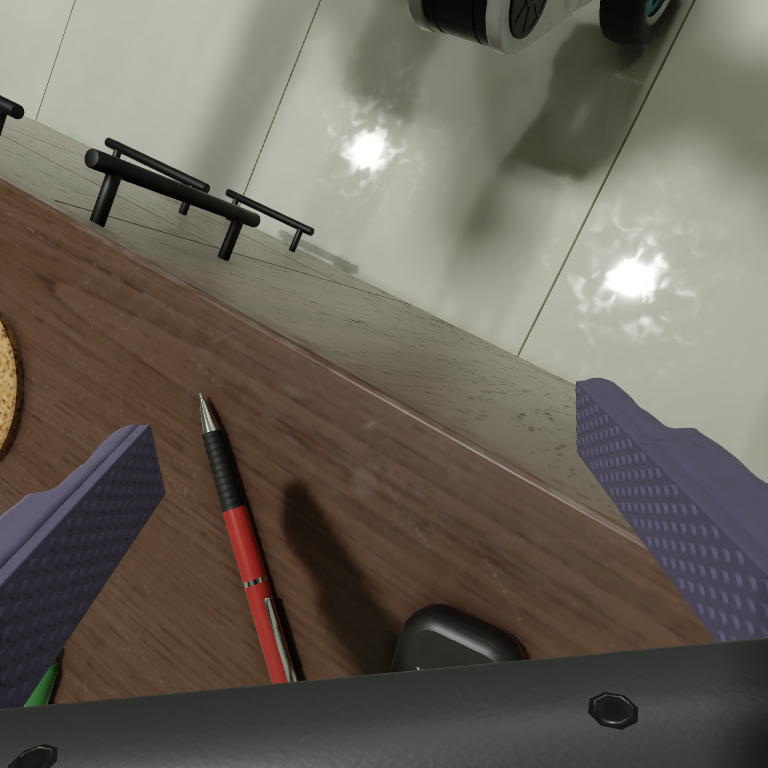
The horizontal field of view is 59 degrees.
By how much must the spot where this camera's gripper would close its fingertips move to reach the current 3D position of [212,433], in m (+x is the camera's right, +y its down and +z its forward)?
(-0.067, 0.004, 0.077)

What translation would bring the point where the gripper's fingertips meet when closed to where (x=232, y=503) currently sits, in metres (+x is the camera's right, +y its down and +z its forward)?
(-0.057, 0.033, 0.072)

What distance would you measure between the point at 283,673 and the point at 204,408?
0.113 meters

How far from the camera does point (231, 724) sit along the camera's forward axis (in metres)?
0.070

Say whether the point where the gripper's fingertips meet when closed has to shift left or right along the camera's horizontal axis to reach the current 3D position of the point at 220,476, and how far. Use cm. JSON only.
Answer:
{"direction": "left", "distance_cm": 6.3}

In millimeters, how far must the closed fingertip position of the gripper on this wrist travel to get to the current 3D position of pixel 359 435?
58

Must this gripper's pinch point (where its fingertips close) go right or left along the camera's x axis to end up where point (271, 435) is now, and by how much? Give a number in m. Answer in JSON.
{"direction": "left", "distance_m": 0.042}

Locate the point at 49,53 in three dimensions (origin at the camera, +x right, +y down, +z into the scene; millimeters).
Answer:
(-730, -721, 1469)

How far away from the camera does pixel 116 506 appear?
0.575 ft

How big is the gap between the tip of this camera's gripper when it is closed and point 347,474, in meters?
0.063

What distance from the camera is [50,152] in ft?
2.606

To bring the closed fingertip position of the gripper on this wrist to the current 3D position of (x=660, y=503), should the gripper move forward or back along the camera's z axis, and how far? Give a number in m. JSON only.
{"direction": "back", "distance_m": 0.063}

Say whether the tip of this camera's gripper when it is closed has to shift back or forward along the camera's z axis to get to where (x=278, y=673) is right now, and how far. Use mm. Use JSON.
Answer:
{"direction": "forward", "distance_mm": 61}

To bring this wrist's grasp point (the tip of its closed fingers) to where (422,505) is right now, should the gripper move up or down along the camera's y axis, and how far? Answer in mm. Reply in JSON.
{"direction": "down", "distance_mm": 29}

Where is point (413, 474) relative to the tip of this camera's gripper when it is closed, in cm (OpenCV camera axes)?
(1.7, 1.8, 4.8)

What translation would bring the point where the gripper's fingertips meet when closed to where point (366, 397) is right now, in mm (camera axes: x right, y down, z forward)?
(-1, -11, 56)

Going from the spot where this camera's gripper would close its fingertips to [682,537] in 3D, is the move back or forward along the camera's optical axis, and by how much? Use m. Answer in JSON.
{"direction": "back", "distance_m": 0.073}

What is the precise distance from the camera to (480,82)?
3.510 ft
